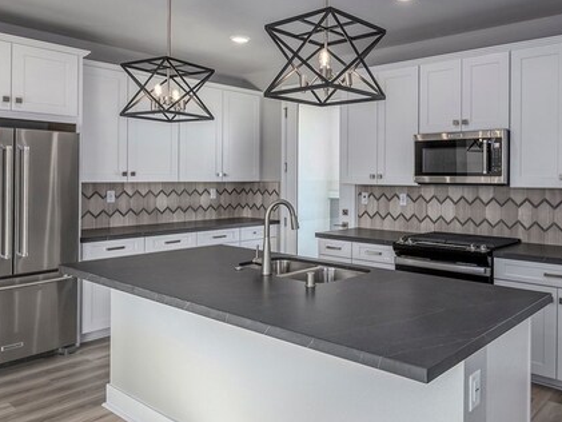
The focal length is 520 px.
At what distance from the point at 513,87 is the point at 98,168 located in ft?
11.5

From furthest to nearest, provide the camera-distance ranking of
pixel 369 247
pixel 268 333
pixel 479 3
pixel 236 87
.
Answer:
pixel 236 87, pixel 369 247, pixel 479 3, pixel 268 333

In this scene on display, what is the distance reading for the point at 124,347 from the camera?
10.5ft

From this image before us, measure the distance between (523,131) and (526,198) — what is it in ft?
1.87

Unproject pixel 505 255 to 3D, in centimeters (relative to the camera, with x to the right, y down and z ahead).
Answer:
(152, 30, 344)

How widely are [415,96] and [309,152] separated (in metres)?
1.97

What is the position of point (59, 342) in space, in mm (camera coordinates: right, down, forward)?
(-1714, 1028, 4211)

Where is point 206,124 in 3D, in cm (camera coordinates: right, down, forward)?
(-77, -89, 560)

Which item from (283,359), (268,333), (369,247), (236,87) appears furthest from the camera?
(236,87)

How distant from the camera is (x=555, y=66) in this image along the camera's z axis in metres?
3.50

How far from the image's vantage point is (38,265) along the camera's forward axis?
407 centimetres

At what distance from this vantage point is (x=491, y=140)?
3772 millimetres

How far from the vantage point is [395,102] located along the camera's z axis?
14.6 ft

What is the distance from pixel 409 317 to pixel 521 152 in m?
2.44

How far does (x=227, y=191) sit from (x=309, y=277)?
409 cm

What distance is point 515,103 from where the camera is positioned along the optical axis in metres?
3.71

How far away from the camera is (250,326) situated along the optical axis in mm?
1821

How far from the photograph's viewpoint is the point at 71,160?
13.8ft

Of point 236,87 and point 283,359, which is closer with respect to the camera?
point 283,359

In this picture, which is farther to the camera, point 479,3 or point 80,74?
point 80,74

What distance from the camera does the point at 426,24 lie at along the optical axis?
4.17 m

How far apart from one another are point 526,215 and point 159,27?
335 centimetres

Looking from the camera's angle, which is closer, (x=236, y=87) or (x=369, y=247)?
(x=369, y=247)
